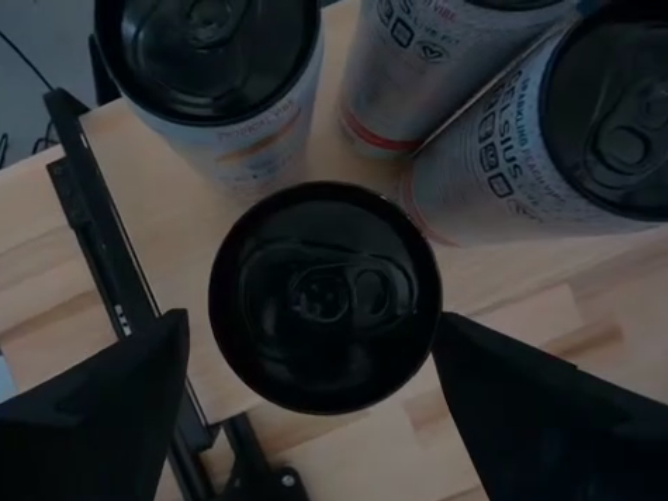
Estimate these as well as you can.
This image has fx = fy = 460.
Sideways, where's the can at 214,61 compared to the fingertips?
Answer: left 0.026 m
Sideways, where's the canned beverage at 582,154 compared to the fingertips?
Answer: right 0.062 m
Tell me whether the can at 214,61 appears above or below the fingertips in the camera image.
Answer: above
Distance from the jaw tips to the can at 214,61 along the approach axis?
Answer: 0.022 m
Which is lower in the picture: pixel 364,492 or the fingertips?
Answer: pixel 364,492
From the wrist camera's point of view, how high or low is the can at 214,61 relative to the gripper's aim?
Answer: up 0.062 m
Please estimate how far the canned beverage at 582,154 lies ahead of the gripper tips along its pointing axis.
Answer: 0.013 m
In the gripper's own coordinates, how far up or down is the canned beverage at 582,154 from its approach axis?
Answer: up 0.042 m
